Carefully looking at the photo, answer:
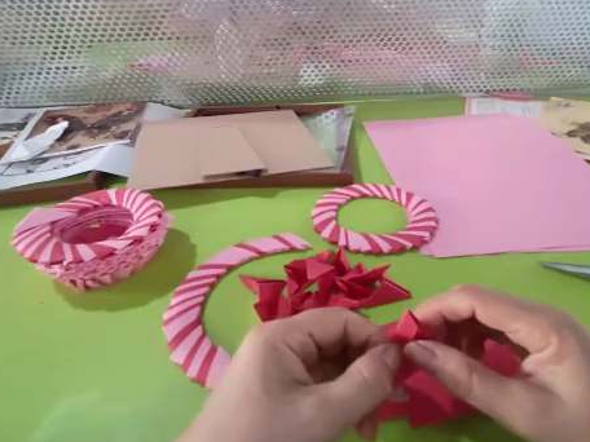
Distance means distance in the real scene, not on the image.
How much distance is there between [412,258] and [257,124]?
0.945 feet

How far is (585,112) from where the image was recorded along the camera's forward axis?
1.682 feet

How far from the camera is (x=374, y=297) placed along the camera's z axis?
0.31m

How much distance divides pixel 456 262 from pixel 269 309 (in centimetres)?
14.5

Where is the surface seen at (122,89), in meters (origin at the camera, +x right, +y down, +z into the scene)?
(-0.267, -0.265, 0.599)

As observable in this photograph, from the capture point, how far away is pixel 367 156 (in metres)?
0.46

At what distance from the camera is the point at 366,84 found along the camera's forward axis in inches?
25.34

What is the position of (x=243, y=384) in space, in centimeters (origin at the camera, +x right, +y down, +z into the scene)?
(-1.9, 8.0, 19.7)

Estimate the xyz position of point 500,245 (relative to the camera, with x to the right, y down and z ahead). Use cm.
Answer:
(16.3, 2.5, 33.6)

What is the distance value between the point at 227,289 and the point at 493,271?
19.3 cm

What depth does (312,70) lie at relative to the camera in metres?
0.69

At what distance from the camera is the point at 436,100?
574mm

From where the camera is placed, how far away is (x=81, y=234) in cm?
36.2

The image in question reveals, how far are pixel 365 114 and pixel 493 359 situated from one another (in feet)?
1.34

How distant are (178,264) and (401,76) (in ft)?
1.83

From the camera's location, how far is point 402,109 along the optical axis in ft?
1.80

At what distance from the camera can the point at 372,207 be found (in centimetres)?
38.6
